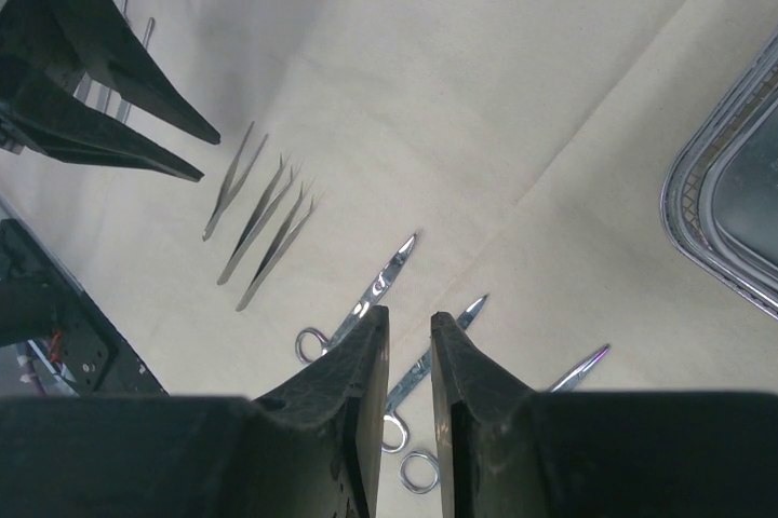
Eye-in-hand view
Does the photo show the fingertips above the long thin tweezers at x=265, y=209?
no

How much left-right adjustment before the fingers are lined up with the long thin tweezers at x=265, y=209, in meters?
0.104 meters left

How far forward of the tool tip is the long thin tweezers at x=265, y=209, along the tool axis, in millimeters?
161 millimeters

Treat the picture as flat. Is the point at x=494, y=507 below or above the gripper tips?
below

